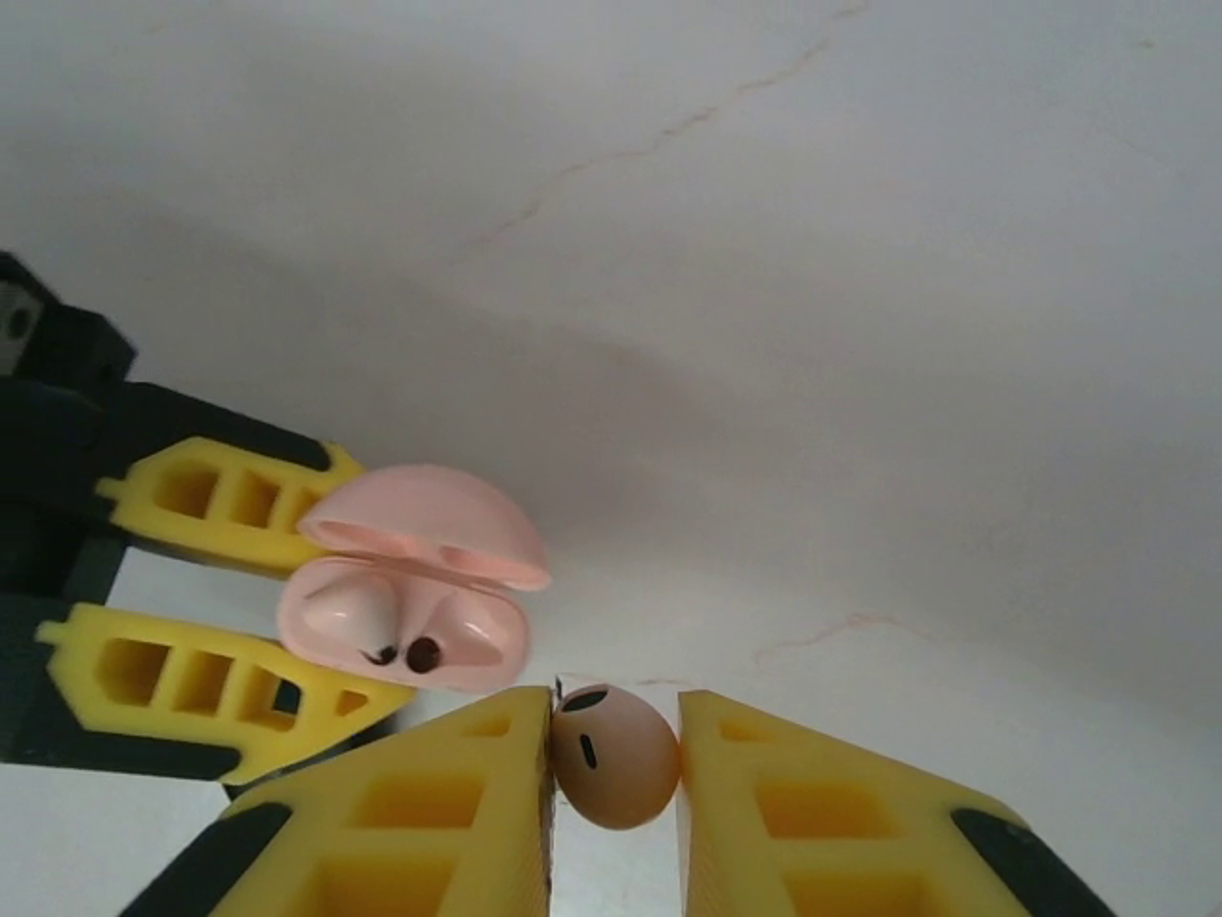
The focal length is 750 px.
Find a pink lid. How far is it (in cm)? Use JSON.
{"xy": [440, 516], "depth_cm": 13.5}
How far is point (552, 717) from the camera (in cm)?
8.5
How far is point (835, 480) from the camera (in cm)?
21.4
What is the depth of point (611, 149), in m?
0.25
